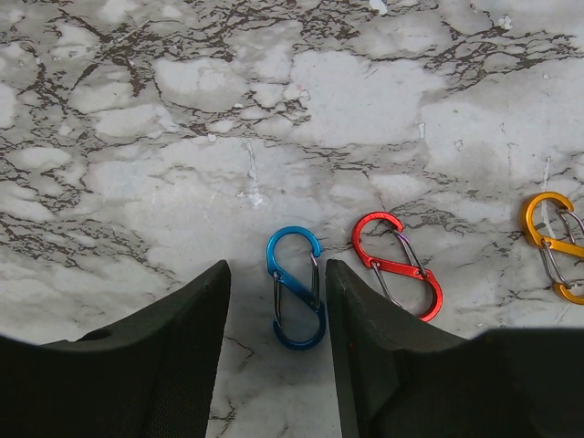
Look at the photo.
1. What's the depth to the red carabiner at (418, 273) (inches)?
The camera is 5.8 in from the red carabiner at (418, 273).
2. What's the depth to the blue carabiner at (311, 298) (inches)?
The camera is 6.0 in from the blue carabiner at (311, 298).
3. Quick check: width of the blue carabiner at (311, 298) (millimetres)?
About 19 mm across.
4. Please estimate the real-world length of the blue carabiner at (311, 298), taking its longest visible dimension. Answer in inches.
2.1 in end to end.
